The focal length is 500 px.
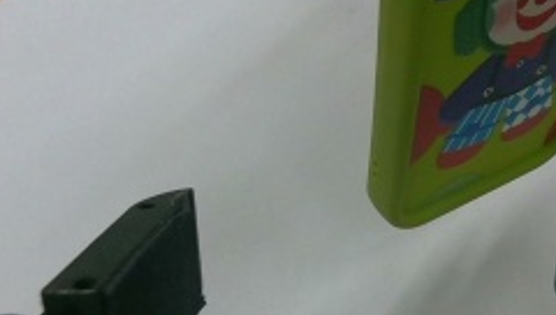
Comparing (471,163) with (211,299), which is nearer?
(471,163)

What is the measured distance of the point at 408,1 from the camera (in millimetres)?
99

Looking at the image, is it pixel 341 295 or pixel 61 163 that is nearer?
pixel 341 295

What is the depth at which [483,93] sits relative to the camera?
5.05 inches

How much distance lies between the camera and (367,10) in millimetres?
303

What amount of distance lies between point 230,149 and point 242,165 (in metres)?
0.012

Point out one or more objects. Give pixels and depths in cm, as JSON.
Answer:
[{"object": "case", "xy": [510, 54], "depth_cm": 12.3}]

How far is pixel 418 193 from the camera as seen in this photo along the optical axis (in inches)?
5.67

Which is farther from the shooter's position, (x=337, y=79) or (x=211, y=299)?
(x=337, y=79)

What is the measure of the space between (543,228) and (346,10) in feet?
0.574

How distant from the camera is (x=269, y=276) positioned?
0.663 ft

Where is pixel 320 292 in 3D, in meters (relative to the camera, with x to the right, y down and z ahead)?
(0.017, 0.053, 0.194)

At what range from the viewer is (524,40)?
121 mm

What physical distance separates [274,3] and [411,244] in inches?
7.28

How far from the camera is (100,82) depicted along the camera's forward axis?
292 mm

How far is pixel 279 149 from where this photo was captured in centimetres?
24.4

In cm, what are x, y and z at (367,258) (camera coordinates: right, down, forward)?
(3.7, 4.1, 20.0)

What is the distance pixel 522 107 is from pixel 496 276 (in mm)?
77
